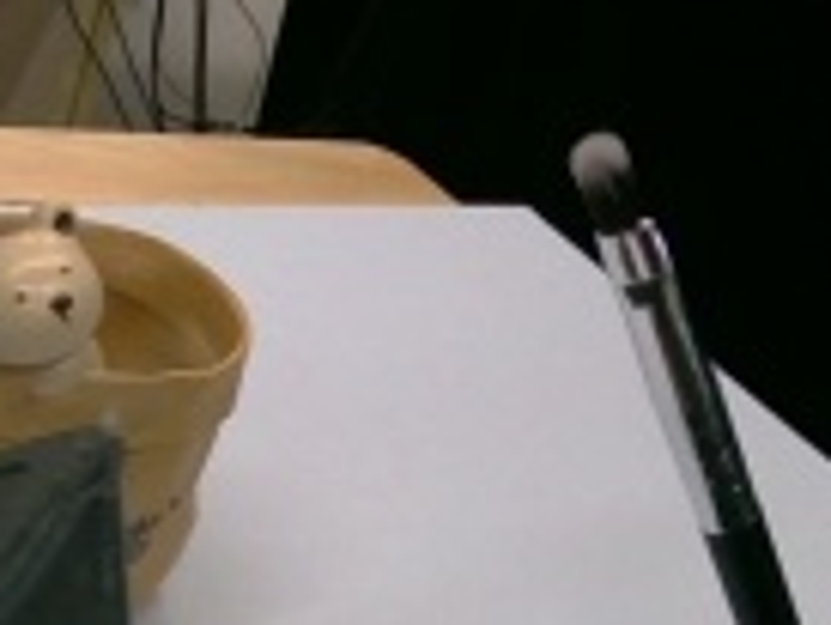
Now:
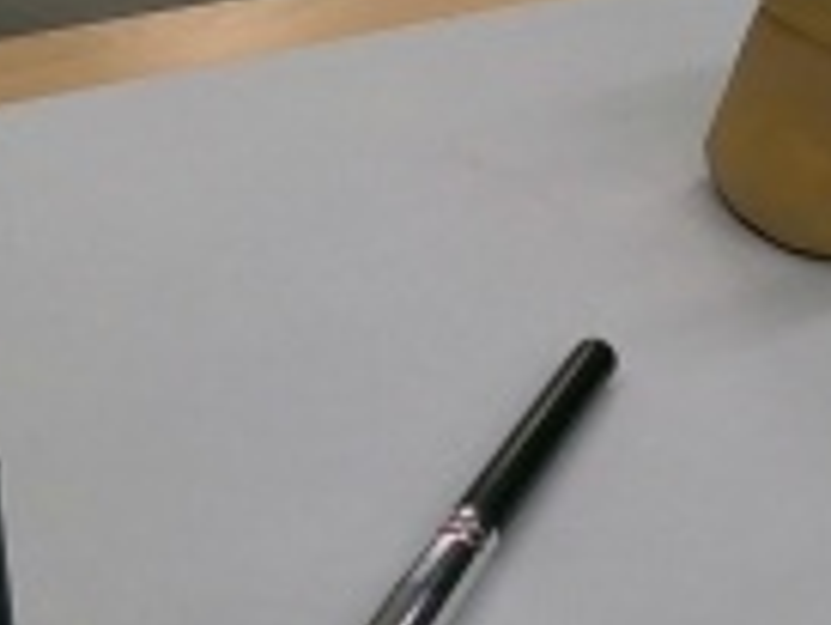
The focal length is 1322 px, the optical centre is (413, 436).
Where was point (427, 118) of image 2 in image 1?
out of view
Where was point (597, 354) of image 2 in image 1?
out of view
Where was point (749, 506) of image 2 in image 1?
out of view
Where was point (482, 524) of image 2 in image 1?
out of view
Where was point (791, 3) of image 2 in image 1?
out of view
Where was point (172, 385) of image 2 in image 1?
out of view
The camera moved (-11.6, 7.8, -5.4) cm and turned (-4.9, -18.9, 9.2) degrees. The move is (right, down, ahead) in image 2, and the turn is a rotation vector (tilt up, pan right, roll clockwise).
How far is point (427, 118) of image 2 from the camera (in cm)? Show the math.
In image 1: out of view, so can't triangulate
Depth ≈ 43.0 cm
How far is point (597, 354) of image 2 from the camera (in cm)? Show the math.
In image 1: out of view, so can't triangulate
Depth ≈ 31.8 cm
